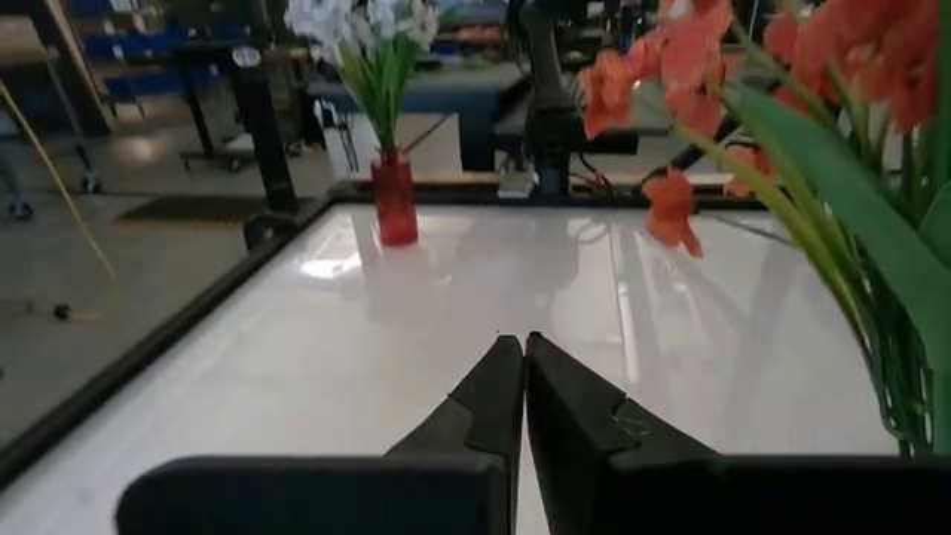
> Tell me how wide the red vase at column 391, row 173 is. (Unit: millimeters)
49 millimeters
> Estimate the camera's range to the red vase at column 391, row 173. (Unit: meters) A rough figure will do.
0.61 meters
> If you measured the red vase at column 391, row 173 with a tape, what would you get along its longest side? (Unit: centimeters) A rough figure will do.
13 centimeters
